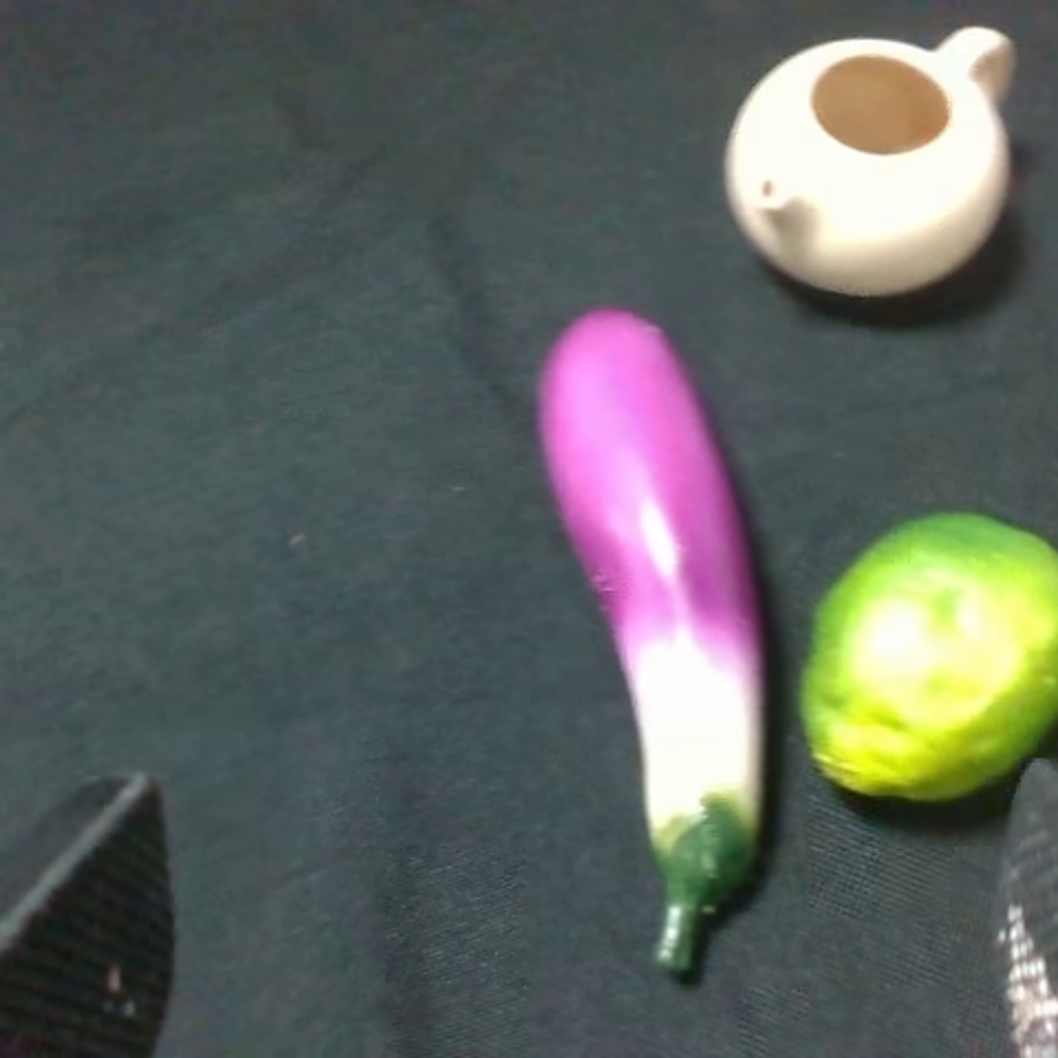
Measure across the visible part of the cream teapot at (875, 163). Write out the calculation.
Actual size: about 9.0 cm
Edge pixels: (726, 163), (1010, 163)
Size in the image = 1010 - 726 = 284 px
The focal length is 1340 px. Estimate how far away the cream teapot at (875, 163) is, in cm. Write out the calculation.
Distance = focal length * actual size / size in the image = 1340 * 9.0 / 284 = 42.5 cm
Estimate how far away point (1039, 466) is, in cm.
42.4
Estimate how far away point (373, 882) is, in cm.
35.9
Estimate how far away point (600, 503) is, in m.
0.380
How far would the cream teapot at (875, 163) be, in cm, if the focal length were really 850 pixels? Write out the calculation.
Distance = focal length * actual size / size in the image = 850 * 9.0 / 284 = 26.9 cm
